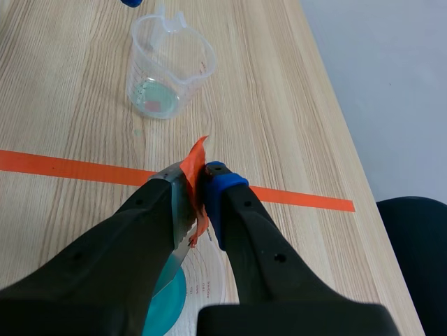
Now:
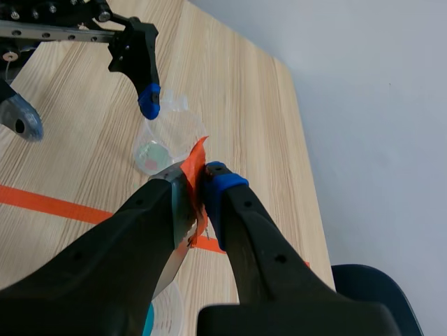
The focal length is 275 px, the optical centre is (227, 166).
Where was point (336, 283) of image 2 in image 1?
[385, 221]
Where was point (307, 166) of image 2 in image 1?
[333, 96]
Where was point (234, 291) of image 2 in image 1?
hidden
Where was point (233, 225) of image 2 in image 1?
on the gripper
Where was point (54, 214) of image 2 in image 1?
[40, 174]
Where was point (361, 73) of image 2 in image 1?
out of view
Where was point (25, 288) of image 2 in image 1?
on the gripper
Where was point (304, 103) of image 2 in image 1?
[316, 31]
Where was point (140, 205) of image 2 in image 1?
on the gripper
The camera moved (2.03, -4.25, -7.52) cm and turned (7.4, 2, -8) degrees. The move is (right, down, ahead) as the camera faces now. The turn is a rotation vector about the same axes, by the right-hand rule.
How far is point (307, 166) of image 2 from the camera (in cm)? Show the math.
Match in image 1: (333, 96)
Lens distortion: small
With the camera's turn undone = (333, 96) rotated by (-7.4, -2, 8) degrees = (326, 147)
Shift in x = 326 − 307 = 19 px
Pixels from centre = 326 − 227 = 99 px
Depth = (focal length × move right − pixels from centre × move ahead) / shift = (275 × 2.03 − 99 × (-7.52)) / 19 = (558.25 − (-744.48)) / 19 = 1302.73 / 19 = 68.6 cm
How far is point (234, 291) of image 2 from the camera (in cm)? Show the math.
Match in image 1: hidden, so can't triangulate
Depth ≈ 40.1 cm
